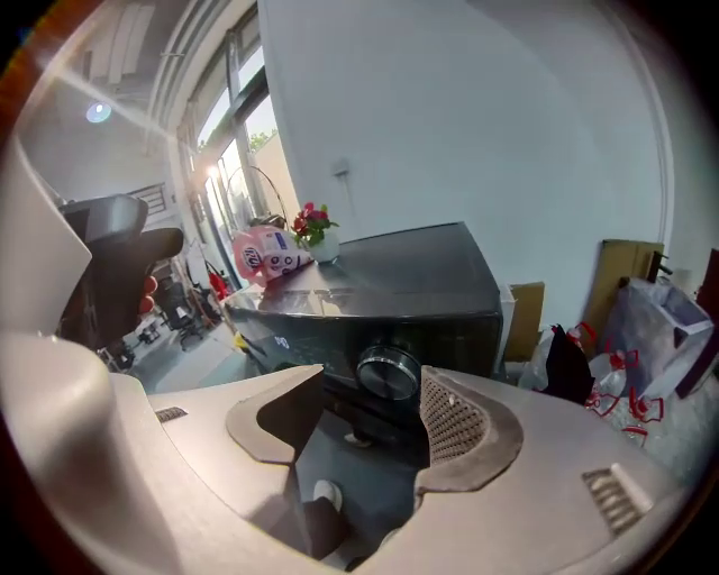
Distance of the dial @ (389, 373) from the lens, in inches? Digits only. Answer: 5.8
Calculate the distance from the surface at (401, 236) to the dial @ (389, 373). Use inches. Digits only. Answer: 17.2
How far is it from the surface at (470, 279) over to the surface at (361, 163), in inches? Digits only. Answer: 35.1
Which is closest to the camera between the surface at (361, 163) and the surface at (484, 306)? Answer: surface at (484, 306)
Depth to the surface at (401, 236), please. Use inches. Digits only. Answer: 19.9
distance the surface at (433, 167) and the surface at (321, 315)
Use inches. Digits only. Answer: 32.7
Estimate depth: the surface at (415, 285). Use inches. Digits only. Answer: 7.5
